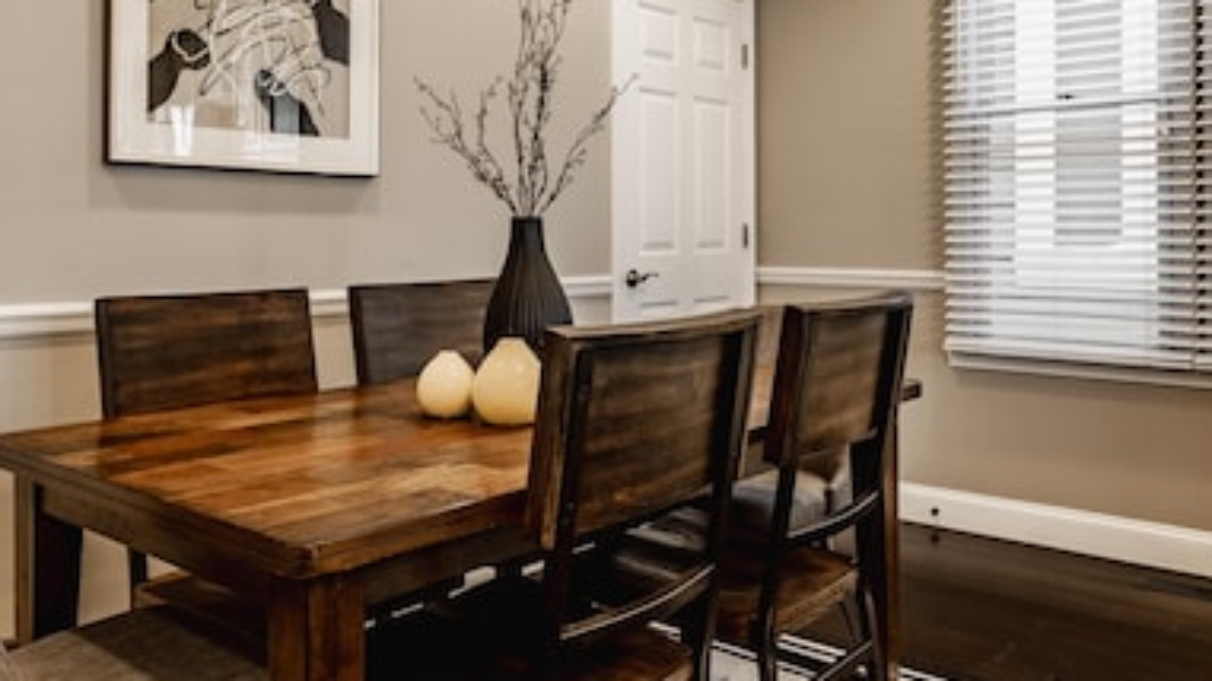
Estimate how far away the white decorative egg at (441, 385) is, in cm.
198.3
